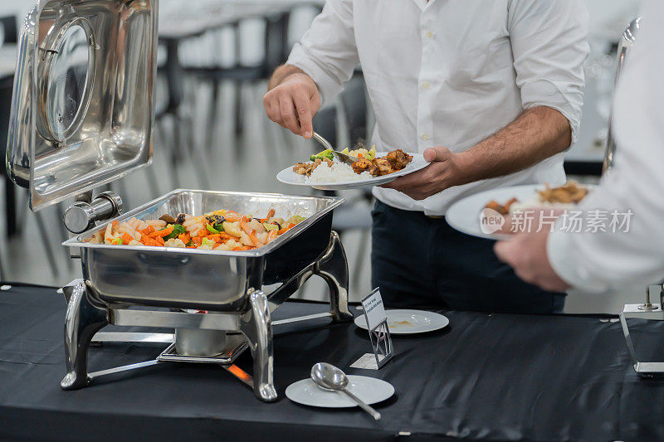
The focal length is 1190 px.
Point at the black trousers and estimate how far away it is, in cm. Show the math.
Pixel: (446, 268)
Edge pixels: (373, 241), (560, 309)
Size in pixels = √((560 − 373)² + (309 − 241)²) = 199 px
Actual size ≈ 45.5 cm
Distance from the camera = focal length × actual size / size in pixels = 1190 × 45.5 / 199 = 272.1 cm
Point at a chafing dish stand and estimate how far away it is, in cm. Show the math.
Pixel: (240, 323)
Edge pixels: (65, 346), (347, 303)
Size in pixels = √((347 − 65)² + (346 − 303)²) = 285 px
Actual size ≈ 51.5 cm
Distance from the camera = focal length × actual size / size in pixels = 1190 × 51.5 / 285 = 215.0 cm
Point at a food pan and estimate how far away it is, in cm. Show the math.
Pixel: (207, 266)
Edge pixels: (83, 276), (329, 234)
Size in pixels = √((329 − 83)² + (276 − 234)²) = 250 px
Actual size ≈ 44.2 cm
Distance from the camera = focal length × actual size / size in pixels = 1190 × 44.2 / 250 = 210.4 cm
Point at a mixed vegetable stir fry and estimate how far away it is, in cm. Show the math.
Pixel: (199, 230)
Edge pixels: (88, 240), (304, 219)
Size in pixels = √((304 − 88)² + (240 − 219)²) = 217 px
Actual size ≈ 41.2 cm
Distance from the camera = focal length × actual size / size in pixels = 1190 × 41.2 / 217 = 225.9 cm
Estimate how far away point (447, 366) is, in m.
2.194
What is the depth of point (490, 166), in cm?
247.5
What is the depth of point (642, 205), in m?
1.624
